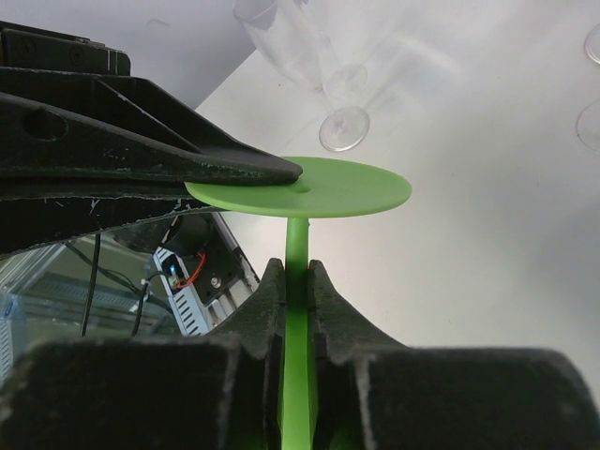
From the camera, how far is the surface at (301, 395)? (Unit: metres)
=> 0.133 m.
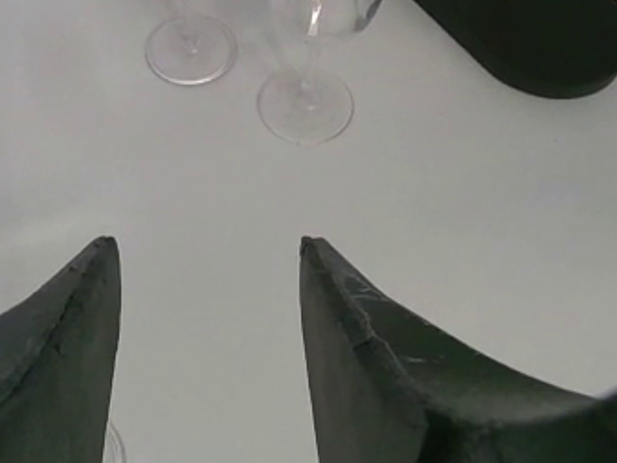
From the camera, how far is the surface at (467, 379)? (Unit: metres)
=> 0.081 m.
